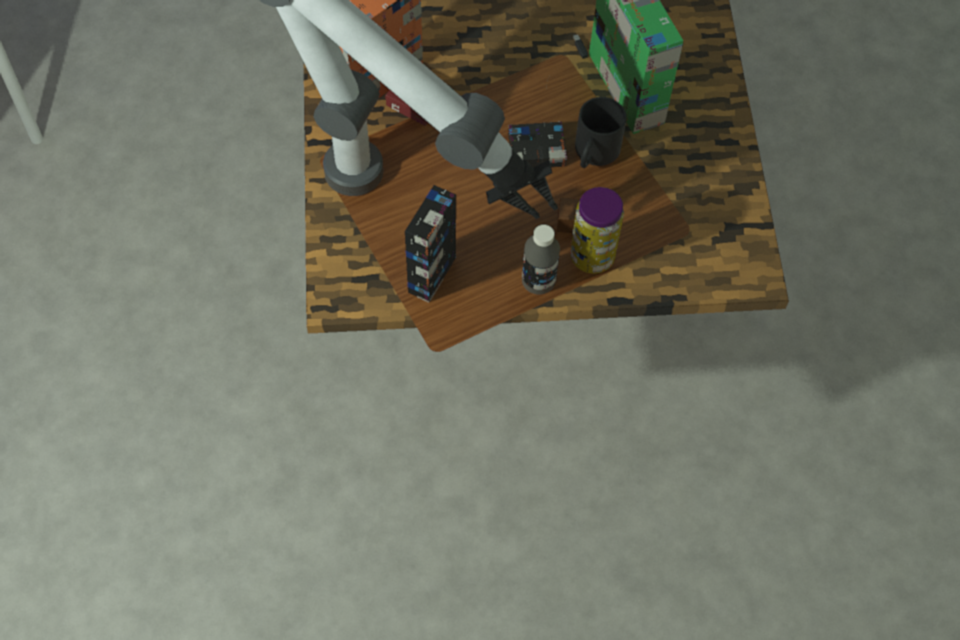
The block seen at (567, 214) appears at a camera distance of 2.2 metres.
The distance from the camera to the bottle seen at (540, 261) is 2.1 metres.
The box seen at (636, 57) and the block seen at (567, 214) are 0.3 metres apart.
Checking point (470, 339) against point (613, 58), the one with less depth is point (613, 58).
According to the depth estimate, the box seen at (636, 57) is 2.2 metres from the camera.
